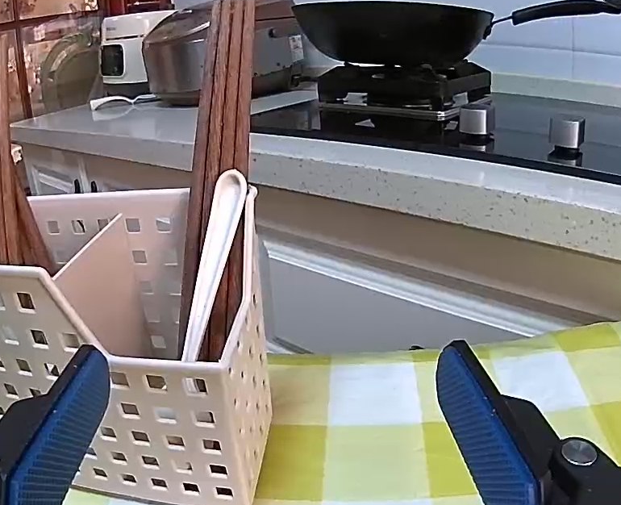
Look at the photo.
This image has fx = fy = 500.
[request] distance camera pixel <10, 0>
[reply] Estimated at 43.5 inches.
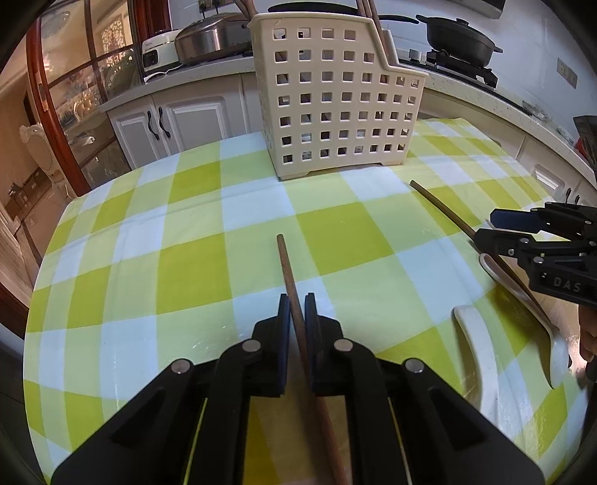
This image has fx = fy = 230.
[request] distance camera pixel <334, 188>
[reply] Estimated at 7.8 inches.
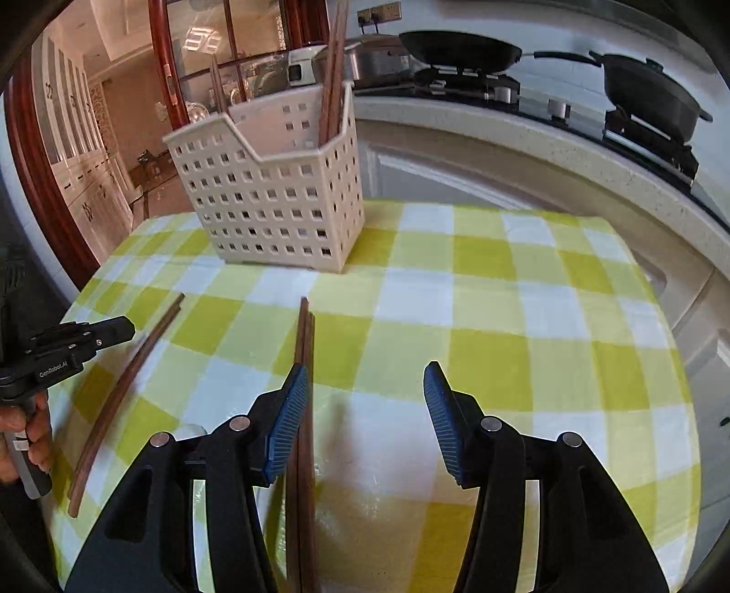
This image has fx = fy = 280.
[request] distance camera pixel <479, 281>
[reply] Estimated at 8.5 inches.
